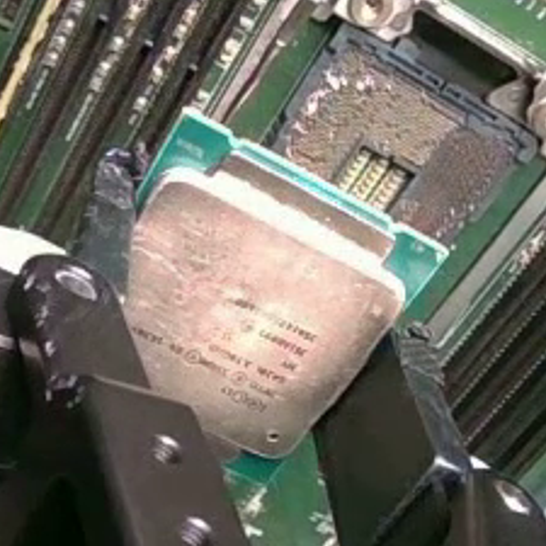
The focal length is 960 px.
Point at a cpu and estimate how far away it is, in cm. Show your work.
Location: (258, 294)
Edges: (134, 228), (362, 361)
Size in the image = √((362 − 134)² + (361 − 228)²) = 264 px
Real size ≈ 4.1 cm
Distance from the camera = focal length × real size ÷ size in the image = 960 × 4.1 ÷ 264 = 14.9 cm
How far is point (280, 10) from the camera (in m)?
0.192
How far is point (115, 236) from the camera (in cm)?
13.6
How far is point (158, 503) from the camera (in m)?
0.082
